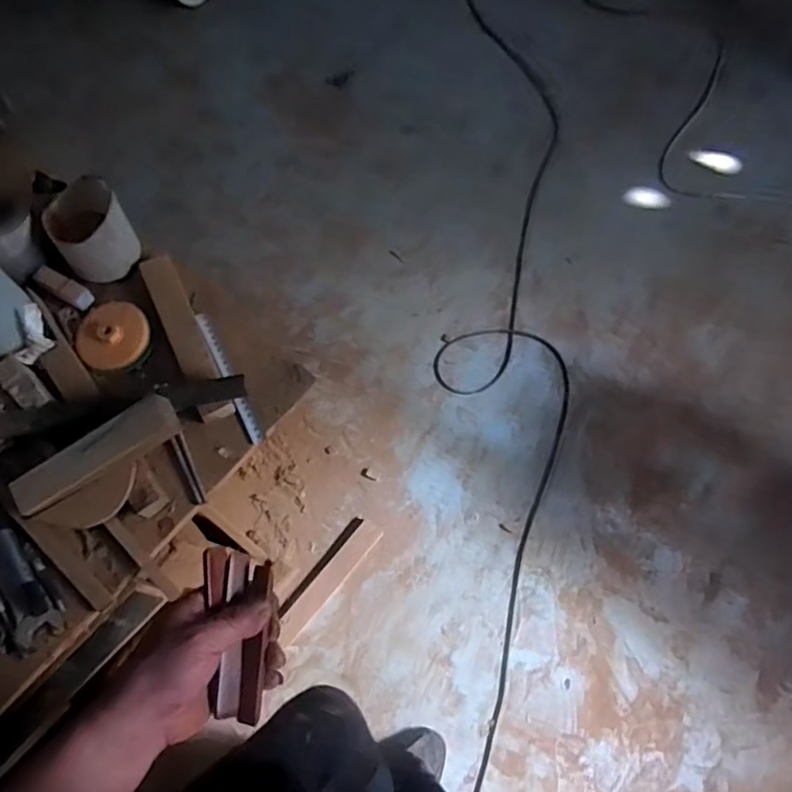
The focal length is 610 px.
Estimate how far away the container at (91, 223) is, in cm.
75.3
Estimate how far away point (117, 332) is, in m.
0.761
